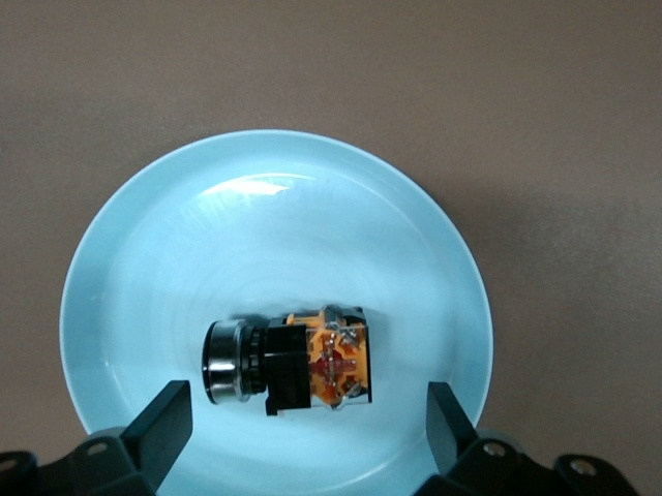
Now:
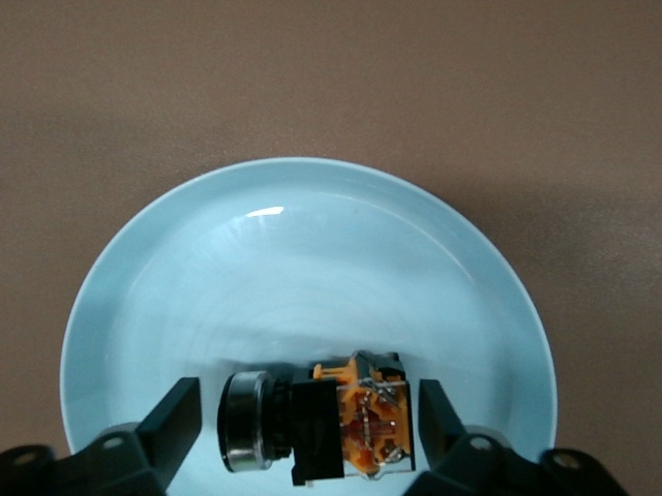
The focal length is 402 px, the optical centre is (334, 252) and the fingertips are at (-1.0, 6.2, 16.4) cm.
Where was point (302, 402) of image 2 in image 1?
[276, 345]
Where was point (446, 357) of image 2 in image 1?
[403, 312]
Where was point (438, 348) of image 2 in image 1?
[396, 305]
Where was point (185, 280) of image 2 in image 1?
[174, 239]
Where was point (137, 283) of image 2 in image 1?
[130, 241]
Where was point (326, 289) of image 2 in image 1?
[300, 250]
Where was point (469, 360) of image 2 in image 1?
[422, 316]
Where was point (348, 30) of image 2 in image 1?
[326, 21]
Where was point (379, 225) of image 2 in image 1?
[349, 194]
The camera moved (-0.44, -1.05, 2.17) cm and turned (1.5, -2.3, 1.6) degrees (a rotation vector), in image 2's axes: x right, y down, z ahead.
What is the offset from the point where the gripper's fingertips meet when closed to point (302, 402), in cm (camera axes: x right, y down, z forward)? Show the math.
Same point in image 1: (276, 345)
Lens distortion: small
Corrected for the turn = (276, 345) rotated by (-1.5, 2.3, -1.6) degrees = (295, 357)
Parallax in y = 357 - 402 = -45 px
Pixels from centre = 357 - 252 = 105 px
Depth = (focal length · move down - pixels from centre · move ahead) / parallax = (402 · (-1.05) - 105 · 2.17) / (-45) = (-422.1 - 227.85) / (-45) = -649.95 / (-45) = 14.4 cm
Right of the camera = (x - centre x) · depth / focal length = (302 - 334) · 14.4 / 402 = -1.1 cm
Down from the camera = (y - centre y) · depth / focal length = (402 - 252) · 14.4 / 402 = 5.4 cm
From the fingertips = (right, down, depth) - fingertips = (-1.1, 5.4, 14.4) - (-1.0, 6.2, 16.4) = (-0.1, -0.8, -2.0) cm
Between the fingers? yes
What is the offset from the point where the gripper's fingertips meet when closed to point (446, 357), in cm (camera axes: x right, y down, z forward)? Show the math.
Same point in image 1: (403, 312)
Lens distortion: small
Corrected for the turn = (403, 312) rotated by (-1.5, 2.3, -1.6) degrees = (422, 321)
Parallax in y = 321 - 357 = -36 px
Pixels from centre = 321 - 252 = 69 px
Depth = (focal length · move down - pixels from centre · move ahead) / parallax = (402 · (-1.05) - 69 · 2.17) / (-36) = (-422.1 - 149.73) / (-36) = -571.83 / (-36) = 15.9 cm
Right of the camera = (x - centre x) · depth / focal length = (446 - 334) · 15.9 / 402 = 4.4 cm
Down from the camera = (y - centre y) · depth / focal length = (357 - 252) · 15.9 / 402 = 4.2 cm
From the fingertips = (right, down, depth) - fingertips = (4.4, 4.2, 15.9) - (-1.0, 6.2, 16.4) = (5.4, -2.0, -0.5) cm
Between the fingers? no
